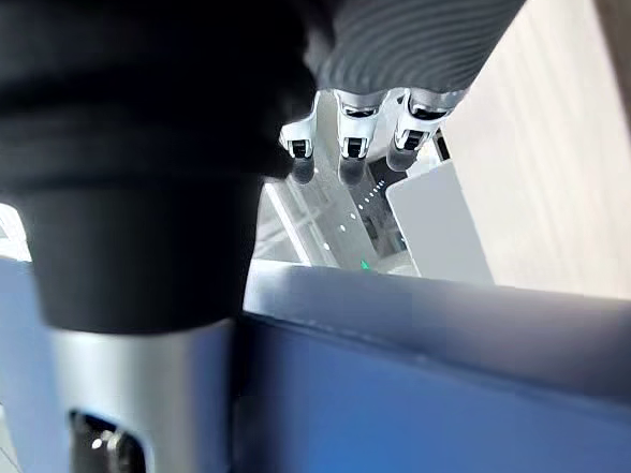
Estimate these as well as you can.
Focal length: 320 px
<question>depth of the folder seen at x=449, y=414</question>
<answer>0.077 m.</answer>
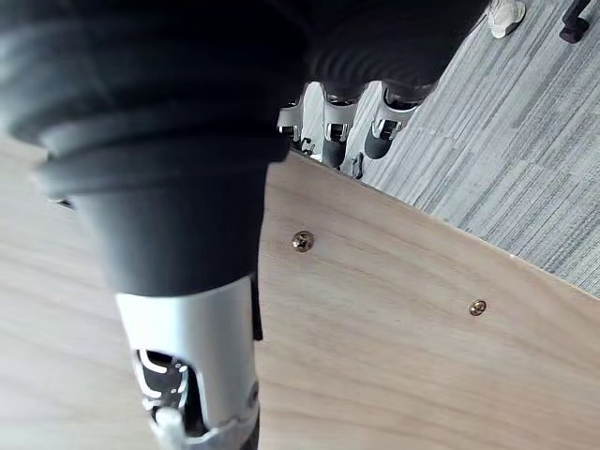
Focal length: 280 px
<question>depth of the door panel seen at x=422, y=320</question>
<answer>0.167 m.</answer>
